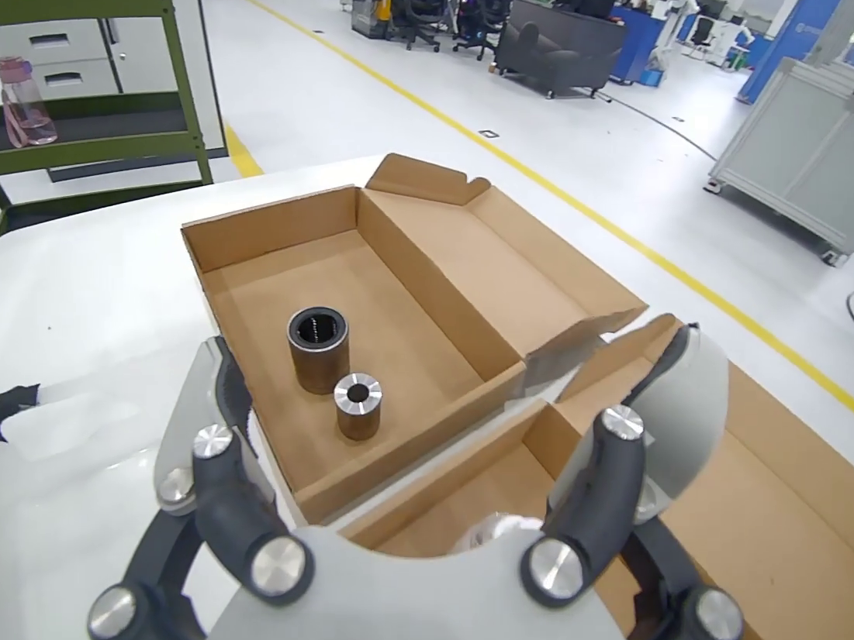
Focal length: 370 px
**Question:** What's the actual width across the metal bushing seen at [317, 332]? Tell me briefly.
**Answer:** I'd estimate 2 in.

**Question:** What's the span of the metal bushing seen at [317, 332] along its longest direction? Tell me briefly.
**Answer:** 3 in.

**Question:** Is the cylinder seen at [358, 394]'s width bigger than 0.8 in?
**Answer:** Yes

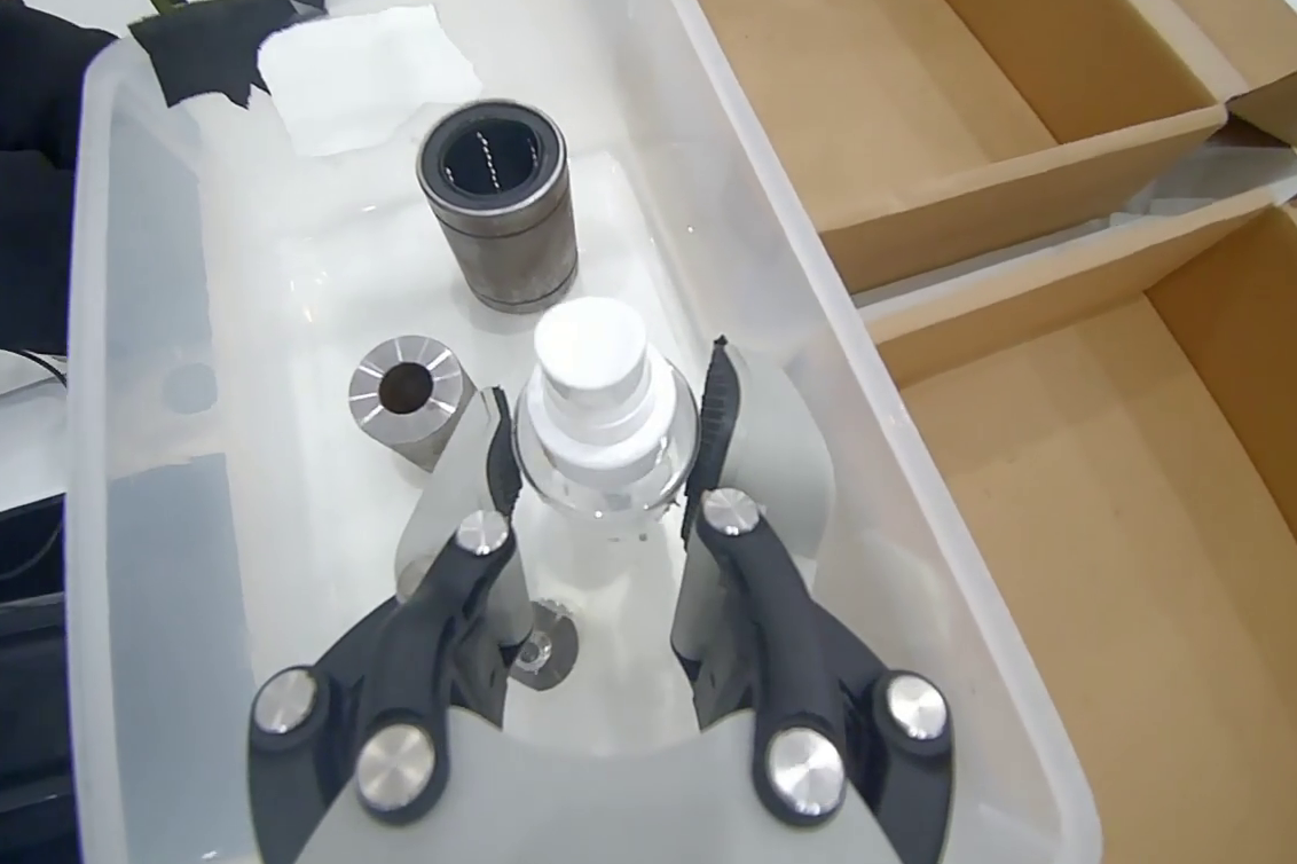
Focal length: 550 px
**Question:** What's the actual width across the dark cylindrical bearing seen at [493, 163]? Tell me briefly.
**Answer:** I'd estimate 2 in.

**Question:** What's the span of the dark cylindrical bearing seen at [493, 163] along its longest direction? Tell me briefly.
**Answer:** 3 in.

